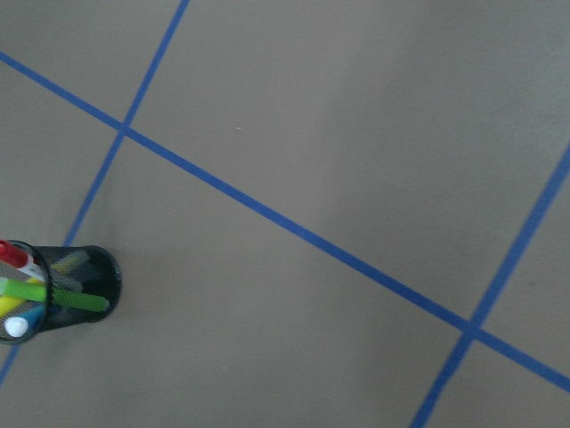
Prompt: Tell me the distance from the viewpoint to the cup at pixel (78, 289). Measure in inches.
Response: 15.5 inches

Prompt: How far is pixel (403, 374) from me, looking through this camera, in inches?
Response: 13.7 inches

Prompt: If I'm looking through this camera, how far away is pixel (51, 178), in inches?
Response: 18.8 inches

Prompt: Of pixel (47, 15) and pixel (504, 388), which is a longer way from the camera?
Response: pixel (47, 15)

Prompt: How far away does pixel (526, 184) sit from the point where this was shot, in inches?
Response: 13.2 inches

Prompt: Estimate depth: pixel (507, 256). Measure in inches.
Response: 13.1 inches

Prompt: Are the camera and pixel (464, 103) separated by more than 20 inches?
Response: no

